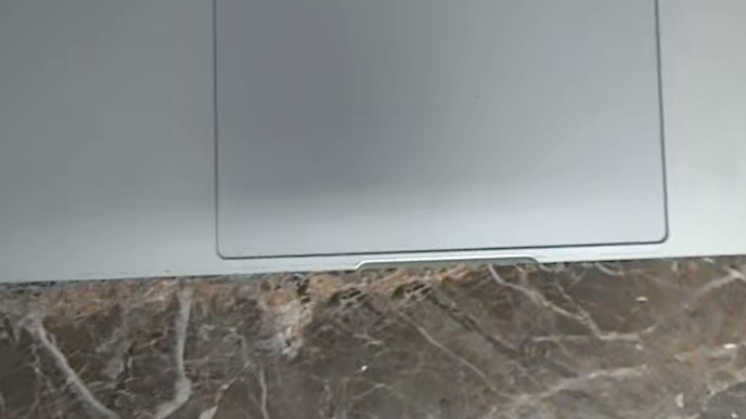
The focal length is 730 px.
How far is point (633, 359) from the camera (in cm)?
23.0
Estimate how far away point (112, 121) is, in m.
0.22
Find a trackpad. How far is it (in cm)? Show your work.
Position in the image: (436, 95)
Endpoints: (217, 107), (659, 99)
Apparent size = √((659 - 217)² + (107 - 99)²) = 442 px
Physical size ≈ 13.5 cm
Distance = focal length · physical size / apparent size = 730 · 13.5 / 442 = 22.3 cm
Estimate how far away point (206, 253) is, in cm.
21.4
